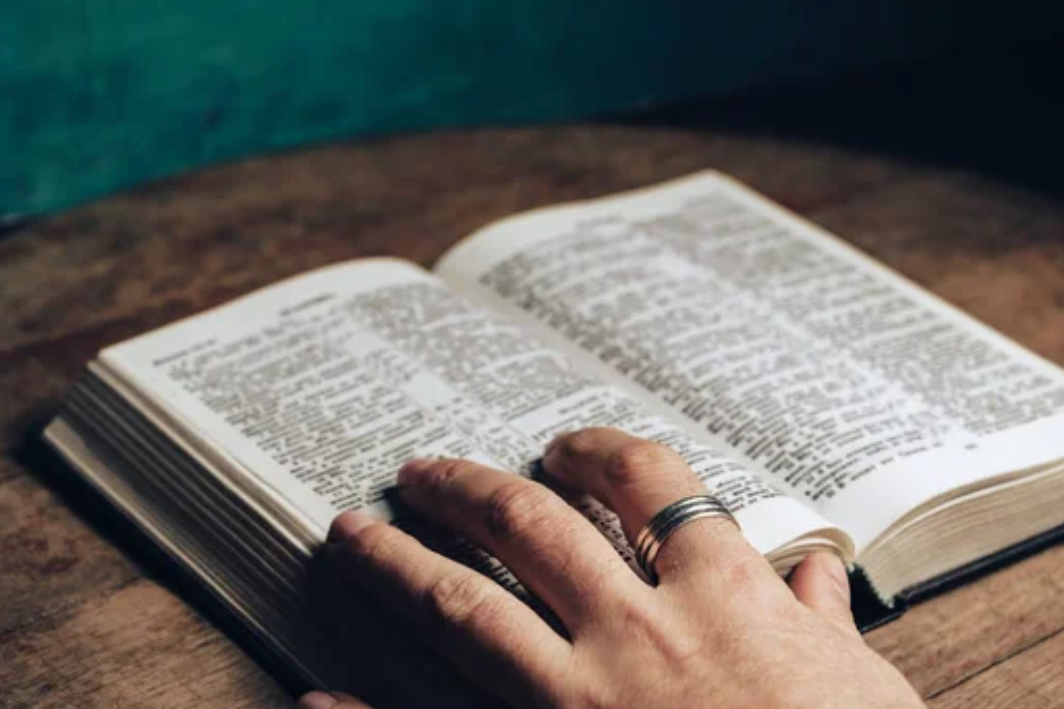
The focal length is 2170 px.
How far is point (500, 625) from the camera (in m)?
0.451
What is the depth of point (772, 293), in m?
0.624
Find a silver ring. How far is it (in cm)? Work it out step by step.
Position in the image: (673, 527)
Edge pixels: (635, 554), (718, 498)
Apparent size = √((718 − 635)² + (554 − 498)²) = 100 px
Actual size ≈ 2.2 cm
Distance from the camera = focal length × actual size ÷ apparent size = 2170 × 2.2 ÷ 100 = 47.7 cm
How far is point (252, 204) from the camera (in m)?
0.699
